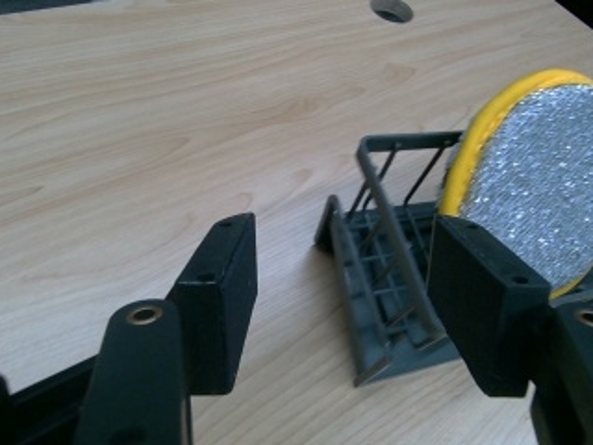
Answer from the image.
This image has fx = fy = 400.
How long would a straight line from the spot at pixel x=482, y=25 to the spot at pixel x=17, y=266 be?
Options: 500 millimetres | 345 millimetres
500 millimetres
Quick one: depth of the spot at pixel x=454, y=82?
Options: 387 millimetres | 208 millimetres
387 millimetres
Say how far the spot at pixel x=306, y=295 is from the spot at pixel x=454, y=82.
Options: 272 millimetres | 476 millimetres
272 millimetres
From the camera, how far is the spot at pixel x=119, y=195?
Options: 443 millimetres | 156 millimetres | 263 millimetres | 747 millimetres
263 millimetres
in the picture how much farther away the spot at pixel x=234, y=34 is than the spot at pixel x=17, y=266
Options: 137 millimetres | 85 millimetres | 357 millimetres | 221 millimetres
137 millimetres
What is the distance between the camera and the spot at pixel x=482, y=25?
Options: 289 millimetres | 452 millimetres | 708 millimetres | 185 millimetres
452 millimetres
